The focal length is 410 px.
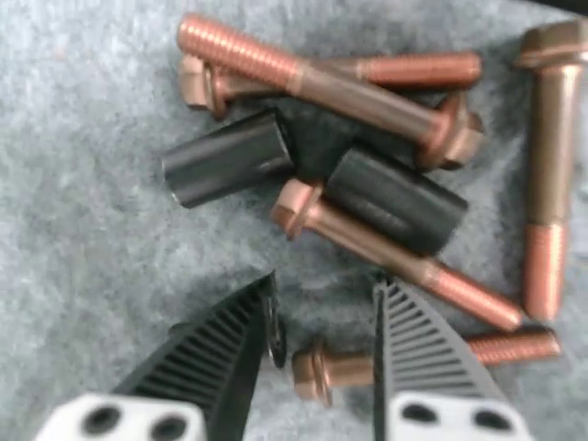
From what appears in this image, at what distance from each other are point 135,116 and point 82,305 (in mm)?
67

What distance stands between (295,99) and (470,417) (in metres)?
0.086

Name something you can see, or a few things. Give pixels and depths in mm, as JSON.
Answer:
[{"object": "copper bolt", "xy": [335, 367], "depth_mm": 123}]

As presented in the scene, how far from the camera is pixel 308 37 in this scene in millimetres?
110

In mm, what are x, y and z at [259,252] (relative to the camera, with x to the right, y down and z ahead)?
(-11, 9, 126)

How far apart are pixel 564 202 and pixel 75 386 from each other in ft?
0.546

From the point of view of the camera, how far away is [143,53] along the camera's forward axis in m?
0.119

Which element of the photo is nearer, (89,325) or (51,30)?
(51,30)

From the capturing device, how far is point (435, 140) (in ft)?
0.325

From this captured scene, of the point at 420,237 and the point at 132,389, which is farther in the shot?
the point at 420,237

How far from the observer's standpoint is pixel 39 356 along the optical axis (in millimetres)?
150

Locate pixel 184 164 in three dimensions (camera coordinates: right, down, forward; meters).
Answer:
(-0.029, -0.015, 0.111)

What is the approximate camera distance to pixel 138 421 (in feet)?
0.231

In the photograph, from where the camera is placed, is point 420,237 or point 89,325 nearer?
point 420,237

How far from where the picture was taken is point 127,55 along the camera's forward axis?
12.0 centimetres

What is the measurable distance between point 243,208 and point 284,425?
0.075m

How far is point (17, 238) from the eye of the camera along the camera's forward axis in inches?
5.53

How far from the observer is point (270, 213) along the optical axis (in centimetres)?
11.1
